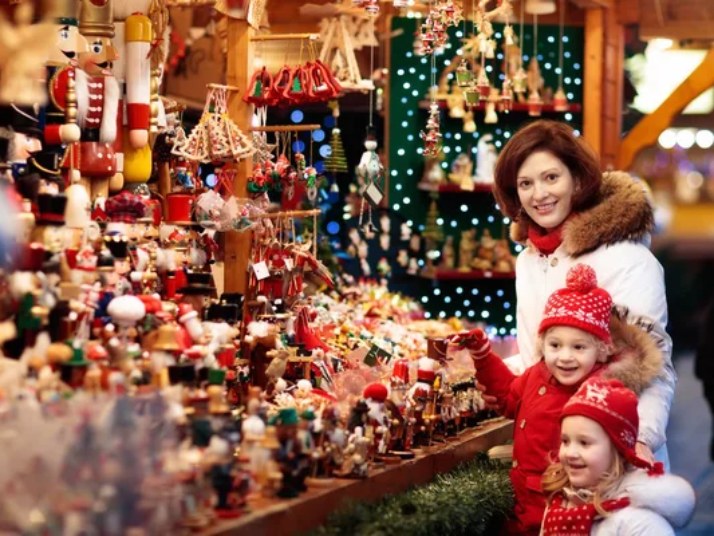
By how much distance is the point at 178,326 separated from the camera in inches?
136

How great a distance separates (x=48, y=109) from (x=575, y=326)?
1.67 metres

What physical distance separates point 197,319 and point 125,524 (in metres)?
1.08

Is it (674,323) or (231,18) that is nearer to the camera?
(231,18)

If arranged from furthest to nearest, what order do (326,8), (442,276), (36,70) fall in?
(442,276) → (326,8) → (36,70)

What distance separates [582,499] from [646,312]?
703 millimetres

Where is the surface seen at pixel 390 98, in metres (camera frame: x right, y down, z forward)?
(0.22, -1.11, 8.44)

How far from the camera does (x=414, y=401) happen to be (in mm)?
4129

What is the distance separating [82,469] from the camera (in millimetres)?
2637

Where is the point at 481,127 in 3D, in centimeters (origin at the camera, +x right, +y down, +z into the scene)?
(83, -93, 857)

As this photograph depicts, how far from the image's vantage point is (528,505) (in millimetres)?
4068

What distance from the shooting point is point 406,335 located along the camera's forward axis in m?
5.88

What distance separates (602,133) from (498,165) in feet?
13.9

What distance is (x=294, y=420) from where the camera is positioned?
3.32m

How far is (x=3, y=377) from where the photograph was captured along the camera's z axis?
2.71m

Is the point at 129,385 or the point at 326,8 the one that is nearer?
the point at 129,385

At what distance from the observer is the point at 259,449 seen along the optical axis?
320cm

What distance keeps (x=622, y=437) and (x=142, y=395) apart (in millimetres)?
1458

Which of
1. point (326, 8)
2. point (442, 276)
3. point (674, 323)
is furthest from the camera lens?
point (674, 323)

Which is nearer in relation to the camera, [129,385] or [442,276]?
[129,385]

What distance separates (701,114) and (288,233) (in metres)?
6.69

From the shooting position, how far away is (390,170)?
8430 millimetres

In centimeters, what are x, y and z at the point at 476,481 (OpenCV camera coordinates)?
(38, 69, 415)
